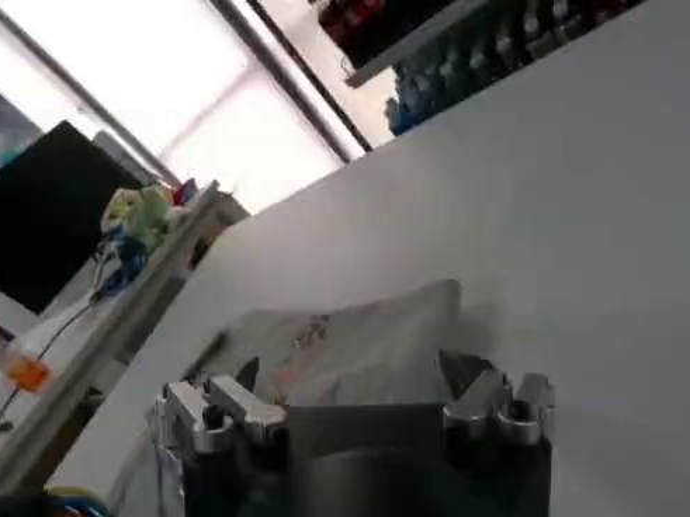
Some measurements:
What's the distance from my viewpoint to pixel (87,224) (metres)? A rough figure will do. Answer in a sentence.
Pixel (87,224) appears at a camera distance of 1.4 m.
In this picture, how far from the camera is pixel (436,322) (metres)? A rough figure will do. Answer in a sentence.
The distance between the lens and pixel (436,322) is 0.3 m.
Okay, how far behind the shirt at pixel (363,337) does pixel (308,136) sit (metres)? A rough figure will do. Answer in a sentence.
Along the viewing axis, pixel (308,136) lies beyond the shirt at pixel (363,337) by 2.1 m.
